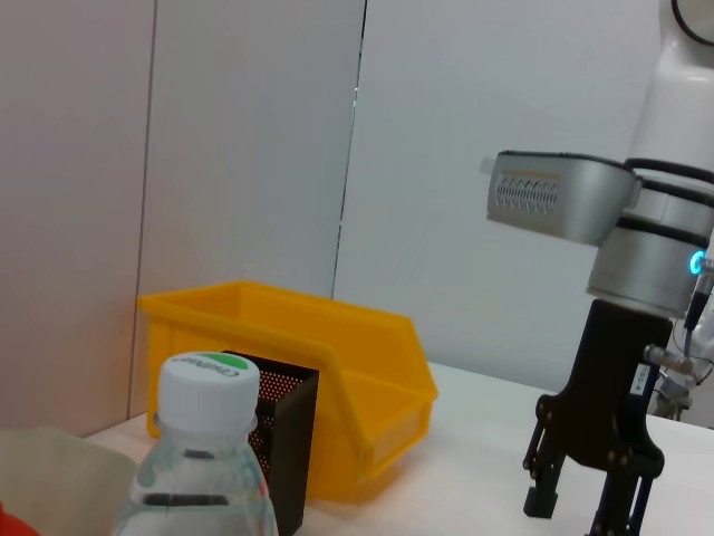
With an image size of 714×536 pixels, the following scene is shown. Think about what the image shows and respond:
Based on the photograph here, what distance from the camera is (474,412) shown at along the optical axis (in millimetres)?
726

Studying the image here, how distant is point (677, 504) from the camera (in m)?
0.569

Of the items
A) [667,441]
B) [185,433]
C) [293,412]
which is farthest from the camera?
[667,441]

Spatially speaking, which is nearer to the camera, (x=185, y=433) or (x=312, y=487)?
(x=185, y=433)

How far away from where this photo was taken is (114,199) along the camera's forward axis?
21.43 inches

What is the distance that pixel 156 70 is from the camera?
56.5 cm

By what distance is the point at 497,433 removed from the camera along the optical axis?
676mm

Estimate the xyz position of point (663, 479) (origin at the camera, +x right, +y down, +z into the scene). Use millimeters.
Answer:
(281, 187, 615)

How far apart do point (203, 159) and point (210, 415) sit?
0.468 m

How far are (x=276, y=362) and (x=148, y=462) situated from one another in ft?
0.795

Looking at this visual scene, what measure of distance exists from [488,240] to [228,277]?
1.168 ft

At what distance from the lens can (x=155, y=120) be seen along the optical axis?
57.4 cm

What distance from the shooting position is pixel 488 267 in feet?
2.921

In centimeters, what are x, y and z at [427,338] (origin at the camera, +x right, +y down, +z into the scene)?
(10.7, 9.3, 93.2)

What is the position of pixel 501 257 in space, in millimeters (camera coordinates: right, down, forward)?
(197, -18, 883)

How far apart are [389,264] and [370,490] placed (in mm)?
451

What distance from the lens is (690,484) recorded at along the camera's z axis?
0.610m

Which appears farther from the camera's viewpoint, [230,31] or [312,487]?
[230,31]

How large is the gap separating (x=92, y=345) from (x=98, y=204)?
0.114 metres

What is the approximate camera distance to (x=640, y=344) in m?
0.392

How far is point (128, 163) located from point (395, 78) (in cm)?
46.4

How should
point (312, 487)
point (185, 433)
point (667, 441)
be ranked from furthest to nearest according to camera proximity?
point (667, 441), point (312, 487), point (185, 433)

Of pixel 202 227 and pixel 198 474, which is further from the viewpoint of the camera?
pixel 202 227
